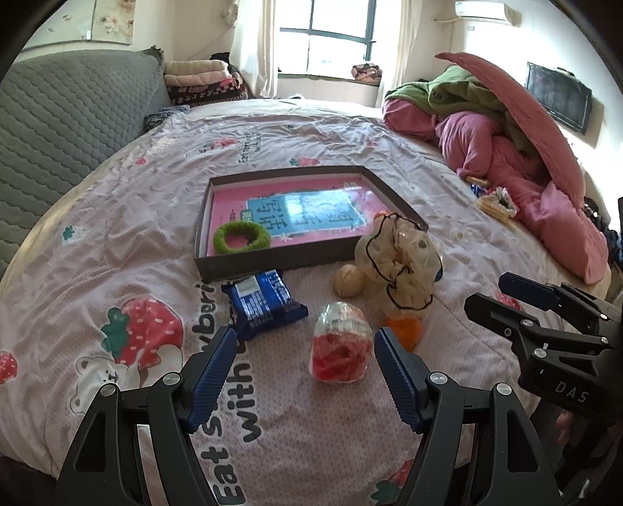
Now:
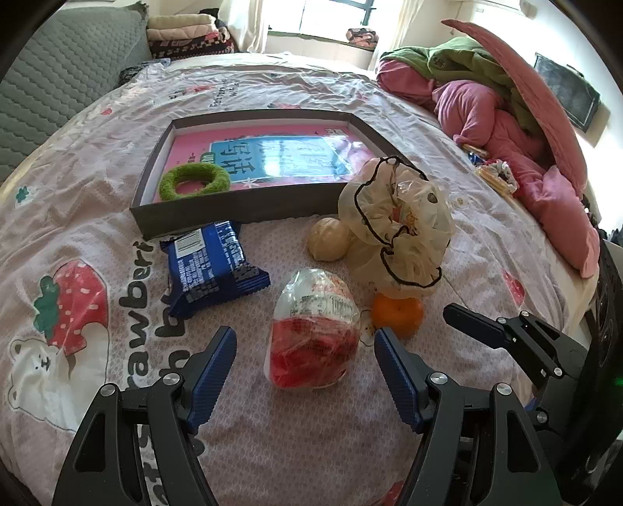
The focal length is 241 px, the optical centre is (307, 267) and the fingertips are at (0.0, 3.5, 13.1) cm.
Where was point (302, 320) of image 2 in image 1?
[333, 334]
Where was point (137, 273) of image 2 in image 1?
[204, 308]
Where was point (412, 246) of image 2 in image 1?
[409, 282]
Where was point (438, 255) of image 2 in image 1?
[430, 286]
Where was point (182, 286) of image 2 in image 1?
[247, 317]
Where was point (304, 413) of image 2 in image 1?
[335, 401]
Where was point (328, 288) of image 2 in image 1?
[349, 314]
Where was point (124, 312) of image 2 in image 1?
[195, 336]
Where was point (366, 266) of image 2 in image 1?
[377, 298]
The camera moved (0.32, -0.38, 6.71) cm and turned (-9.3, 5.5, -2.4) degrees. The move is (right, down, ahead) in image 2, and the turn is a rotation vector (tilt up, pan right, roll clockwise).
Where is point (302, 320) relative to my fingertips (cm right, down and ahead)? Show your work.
In image 1: (333, 334)
Lens distortion: too large to triangulate
Estimated depth ≈ 11.6 cm
Right of the camera = (x − centre x) × depth ÷ focal length = (302 − 307) × 11.6 ÷ 241 = -0.2 cm
Down from the camera = (y − centre y) × depth ÷ focal length = (320 − 267) × 11.6 ÷ 241 = 2.6 cm
From the fingertips = (right, down, depth) − fingertips = (-0.2, 2.6, 11.6) − (0.0, 3.5, 13.1) = (-0.2, -0.9, -1.5) cm
Would the fingertips close on that exact spot? maybe
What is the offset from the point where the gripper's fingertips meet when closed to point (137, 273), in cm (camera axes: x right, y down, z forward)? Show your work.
In image 1: (204, 308)
Lens distortion: too large to triangulate
Estimated depth ≈ 14.8 cm
Right of the camera ≈ -12.8 cm
Down from the camera ≈ 0.5 cm
From the fingertips = (right, down, depth) − fingertips = (-12.8, 0.5, 14.8) − (0.0, 3.5, 13.1) = (-12.8, -3.0, 1.7) cm
Would the fingertips close on that exact spot? no
